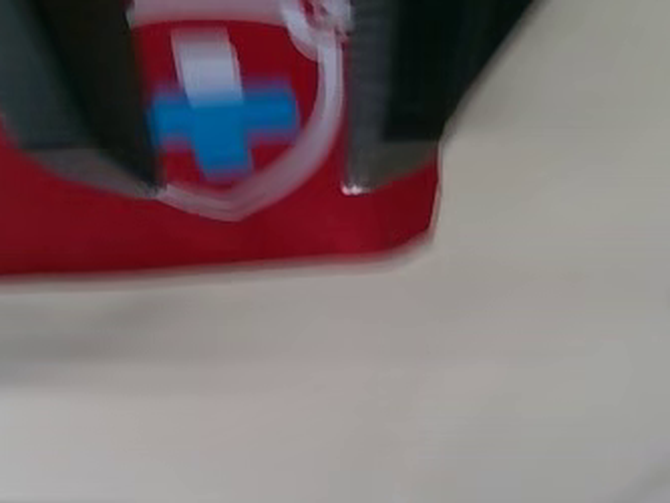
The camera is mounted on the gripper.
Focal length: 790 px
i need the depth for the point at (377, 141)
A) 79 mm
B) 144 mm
A
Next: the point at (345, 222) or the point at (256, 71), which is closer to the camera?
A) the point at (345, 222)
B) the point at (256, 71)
B
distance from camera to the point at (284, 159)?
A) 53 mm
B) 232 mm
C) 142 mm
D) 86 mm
B
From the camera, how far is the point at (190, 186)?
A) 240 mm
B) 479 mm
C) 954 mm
A
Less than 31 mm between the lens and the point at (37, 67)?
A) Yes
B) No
B
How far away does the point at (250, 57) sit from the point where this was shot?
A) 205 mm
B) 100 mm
A
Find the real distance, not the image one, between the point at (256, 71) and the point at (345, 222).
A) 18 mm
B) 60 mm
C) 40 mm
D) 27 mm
B
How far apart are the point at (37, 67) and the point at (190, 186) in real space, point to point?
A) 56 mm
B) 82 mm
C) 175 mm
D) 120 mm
C
